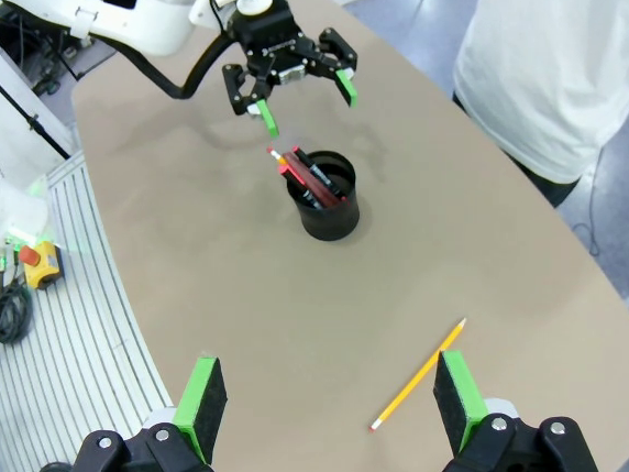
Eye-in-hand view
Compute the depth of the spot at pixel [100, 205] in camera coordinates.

Approximately 25.0 inches

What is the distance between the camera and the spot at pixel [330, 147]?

Approximately 23.8 inches

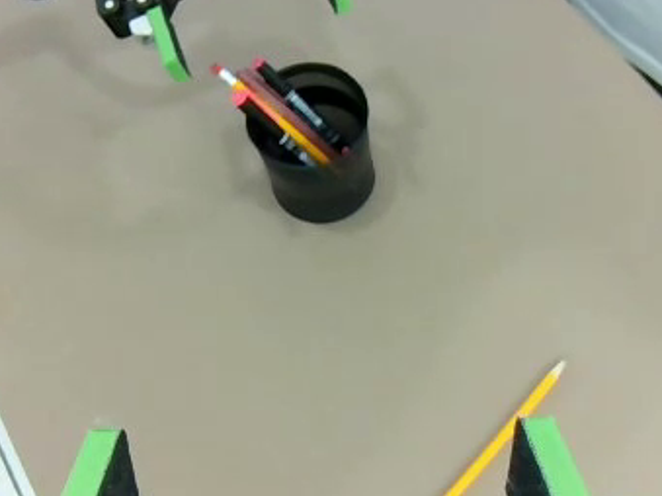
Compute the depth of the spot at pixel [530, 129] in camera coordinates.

Approximately 21.9 inches

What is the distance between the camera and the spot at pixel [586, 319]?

Approximately 19.7 inches

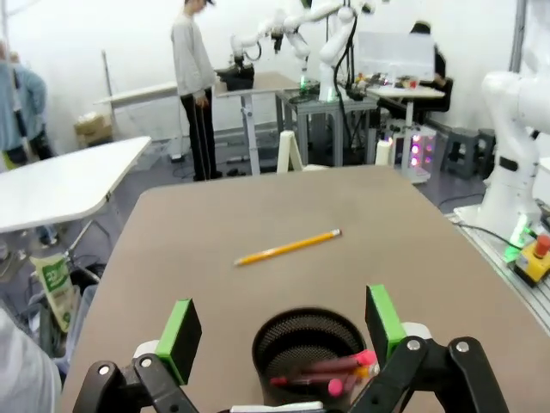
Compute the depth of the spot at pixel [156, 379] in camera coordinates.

Approximately 3.5 inches

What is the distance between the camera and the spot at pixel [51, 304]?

Approximately 50.4 inches

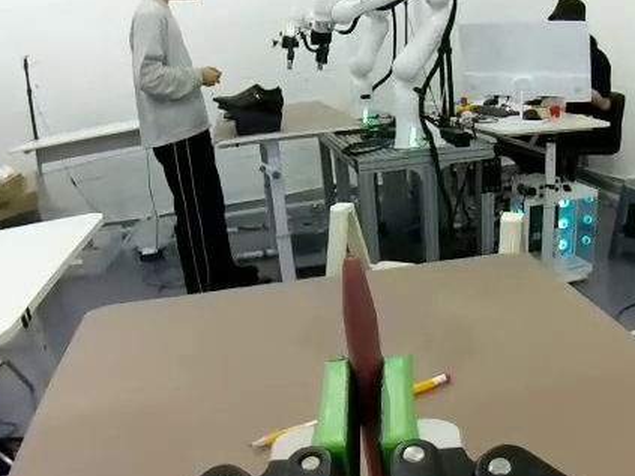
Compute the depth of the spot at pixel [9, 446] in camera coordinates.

Approximately 67.4 inches

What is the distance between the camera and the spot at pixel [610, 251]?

Approximately 108.0 inches

